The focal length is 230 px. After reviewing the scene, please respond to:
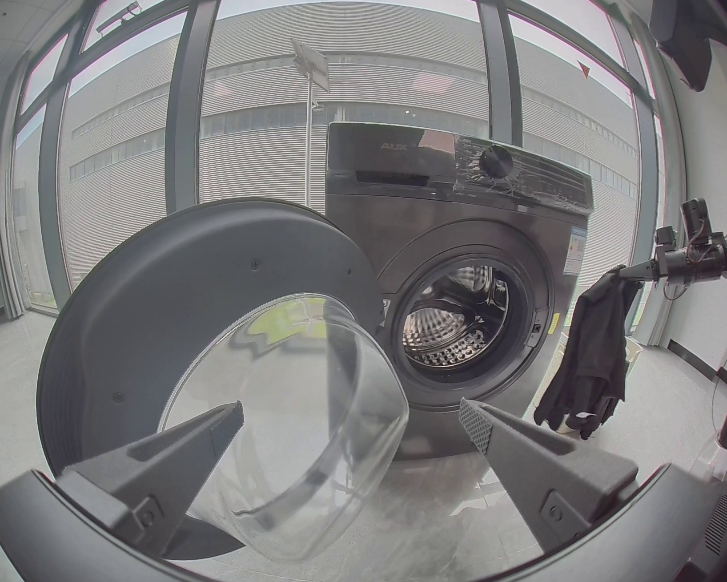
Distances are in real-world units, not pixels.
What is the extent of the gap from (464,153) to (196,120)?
1194 mm

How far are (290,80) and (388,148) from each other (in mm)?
944

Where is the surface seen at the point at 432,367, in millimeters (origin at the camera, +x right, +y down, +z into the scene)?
(180, 197, 574)

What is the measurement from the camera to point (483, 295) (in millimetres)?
789

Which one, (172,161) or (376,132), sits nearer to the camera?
(376,132)

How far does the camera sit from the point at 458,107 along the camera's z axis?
85.9 centimetres

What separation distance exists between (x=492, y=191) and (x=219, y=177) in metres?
1.119

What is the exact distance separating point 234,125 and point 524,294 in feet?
4.243

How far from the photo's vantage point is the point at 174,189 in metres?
0.765

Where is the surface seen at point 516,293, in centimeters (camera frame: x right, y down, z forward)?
(33.7, 0.5, 46.2)

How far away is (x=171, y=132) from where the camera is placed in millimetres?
679

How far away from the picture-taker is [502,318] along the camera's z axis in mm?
559

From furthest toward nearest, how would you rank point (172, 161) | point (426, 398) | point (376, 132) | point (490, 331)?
point (172, 161), point (490, 331), point (426, 398), point (376, 132)

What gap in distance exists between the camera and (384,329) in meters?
0.449

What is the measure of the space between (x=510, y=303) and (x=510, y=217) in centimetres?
22.4

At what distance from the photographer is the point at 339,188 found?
357 mm

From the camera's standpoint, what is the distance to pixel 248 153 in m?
0.888

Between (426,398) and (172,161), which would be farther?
(172,161)

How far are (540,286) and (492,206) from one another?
0.747 ft

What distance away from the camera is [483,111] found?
86.4 cm

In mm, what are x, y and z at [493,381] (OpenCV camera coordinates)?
(331, 228, 522)

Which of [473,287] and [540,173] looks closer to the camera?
[540,173]

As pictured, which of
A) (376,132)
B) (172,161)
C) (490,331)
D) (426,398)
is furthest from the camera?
(172,161)
